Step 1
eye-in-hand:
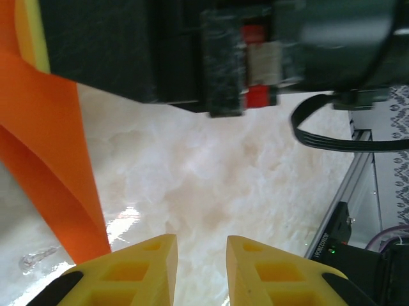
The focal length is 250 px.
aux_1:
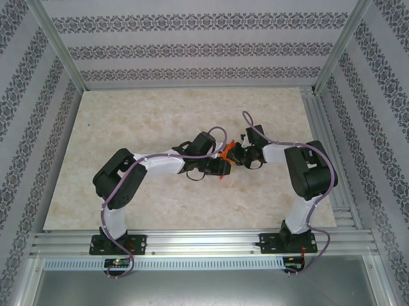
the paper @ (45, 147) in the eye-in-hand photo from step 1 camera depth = 10.9 cm
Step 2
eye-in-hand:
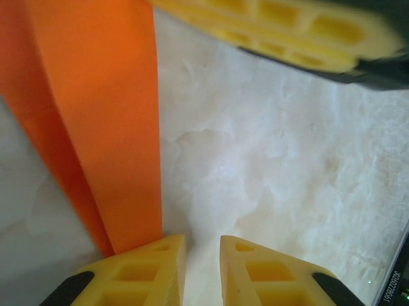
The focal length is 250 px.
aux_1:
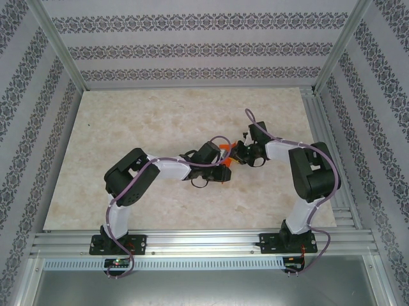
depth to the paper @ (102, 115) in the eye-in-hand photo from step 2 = 7.3 cm
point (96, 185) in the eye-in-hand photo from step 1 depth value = 13.0 cm
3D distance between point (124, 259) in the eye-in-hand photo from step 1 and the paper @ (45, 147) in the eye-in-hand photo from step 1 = 6.9 cm
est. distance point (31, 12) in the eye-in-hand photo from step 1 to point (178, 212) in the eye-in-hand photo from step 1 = 13.0 cm
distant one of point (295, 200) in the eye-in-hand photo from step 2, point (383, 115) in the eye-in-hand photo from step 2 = point (383, 115) in the eye-in-hand photo from step 2
